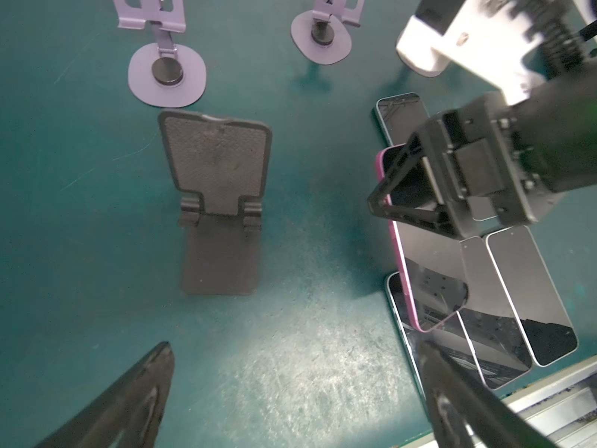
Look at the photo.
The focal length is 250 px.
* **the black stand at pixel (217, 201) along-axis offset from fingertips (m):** 0.13
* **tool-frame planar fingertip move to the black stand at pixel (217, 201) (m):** 0.06 to the left, then 0.00 up
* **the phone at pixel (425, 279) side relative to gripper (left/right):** right
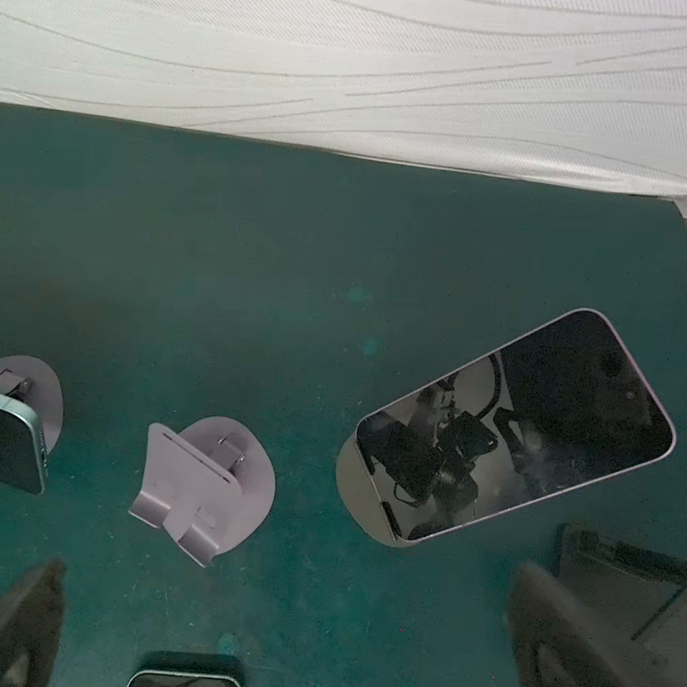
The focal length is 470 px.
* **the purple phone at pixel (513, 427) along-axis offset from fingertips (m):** 0.13
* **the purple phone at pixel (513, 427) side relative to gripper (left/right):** right
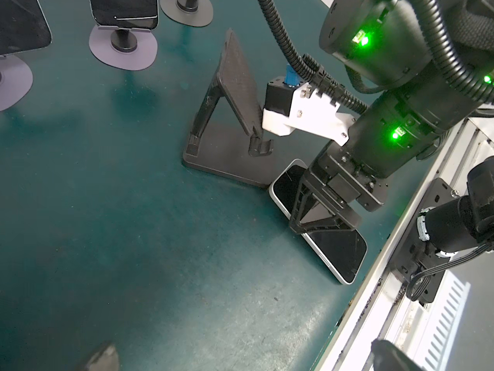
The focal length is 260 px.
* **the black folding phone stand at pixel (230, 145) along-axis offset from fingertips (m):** 0.28
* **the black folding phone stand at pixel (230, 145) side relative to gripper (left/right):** left
